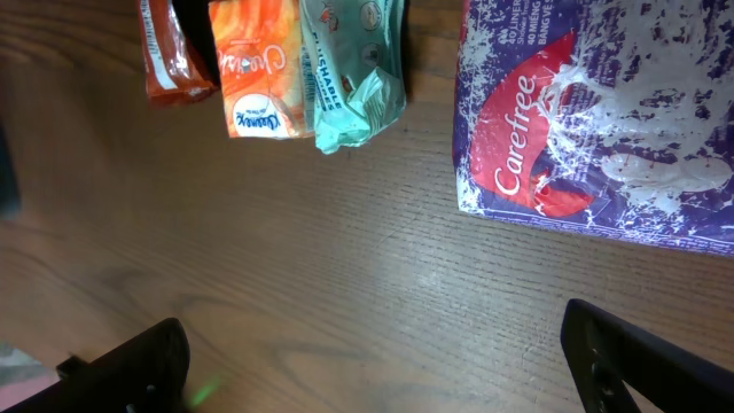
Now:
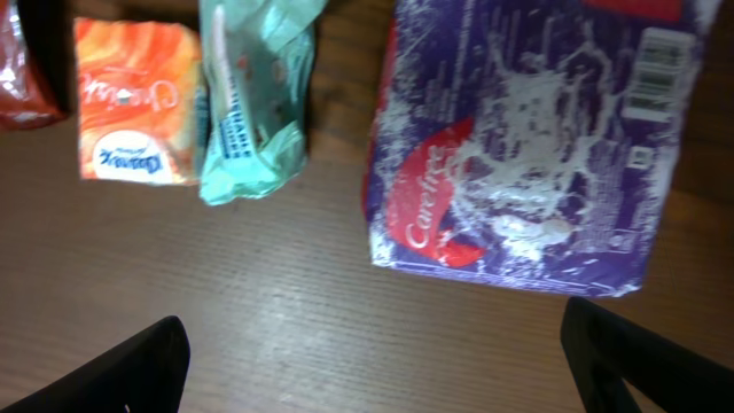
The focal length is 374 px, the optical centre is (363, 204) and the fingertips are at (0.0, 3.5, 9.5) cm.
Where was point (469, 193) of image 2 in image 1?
[569, 129]
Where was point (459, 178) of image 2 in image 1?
[555, 112]
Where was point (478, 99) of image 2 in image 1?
[581, 7]
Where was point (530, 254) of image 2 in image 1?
[659, 203]
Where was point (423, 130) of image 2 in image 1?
[509, 58]
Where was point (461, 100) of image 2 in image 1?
[557, 13]
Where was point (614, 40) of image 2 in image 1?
out of view
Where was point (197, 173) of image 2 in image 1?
[310, 126]
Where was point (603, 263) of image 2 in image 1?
out of view
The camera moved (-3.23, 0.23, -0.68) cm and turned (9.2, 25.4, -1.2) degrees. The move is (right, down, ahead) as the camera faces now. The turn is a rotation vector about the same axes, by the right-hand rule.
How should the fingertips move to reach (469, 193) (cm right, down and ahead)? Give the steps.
Same point in image 1: (569, 129)
Lens distortion: small
With the camera's turn undone = (569, 129) rotated by (-9.2, -25.4, 1.2) degrees = (384, 198)
Parallax in x = 384 - 469 = -85 px
Pixels from centre = 384 - 363 = 21 px
Depth = (focal length × move right - pixels from centre × move ahead) / parallax = (374 × (-3.23) - 21 × (-0.68)) / (-85) = (-1208.02 - (-14.28)) / (-85) = -1193.74 / (-85) = 14.0 cm
Right of the camera = (x - centre x) × depth / focal length = (469 - 363) × 14.0 / 374 = 4.0 cm
Down from the camera = (y - centre y) × depth / focal length = (193 - 204) × 14.0 / 374 = -0.4 cm
Offset = (right, down, depth) - fingertips = (4.0, -0.4, 14.0) - (0.0, 3.5, 9.5) = (4.0, -3.9, 4.5) cm
Would closing now pinch that exact spot? no
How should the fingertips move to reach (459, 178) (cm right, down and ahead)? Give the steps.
Same point in image 1: (555, 112)
Lens distortion: small
With the camera's turn undone = (555, 112) rotated by (-9.2, -25.4, 1.2) degrees = (373, 183)
Parallax in x = 373 - 459 = -86 px
Pixels from centre = 373 - 363 = 10 px
Depth = (focal length × move right - pixels from centre × move ahead) / parallax = (374 × (-3.23) - 10 × (-0.68)) / (-86) = (-1208.02 - (-6.8)) / (-86) = -1201.22 / (-86) = 14.0 cm
Right of the camera = (x - centre x) × depth / focal length = (459 - 363) × 14.0 / 374 = 3.6 cm
Down from the camera = (y - centre y) × depth / focal length = (178 - 204) × 14.0 / 374 = -1.0 cm
Offset = (right, down, depth) - fingertips = (3.6, -1.0, 14.0) - (0.0, 3.5, 9.5) = (3.6, -4.5, 4.5) cm
Would closing now pinch that exact spot? no
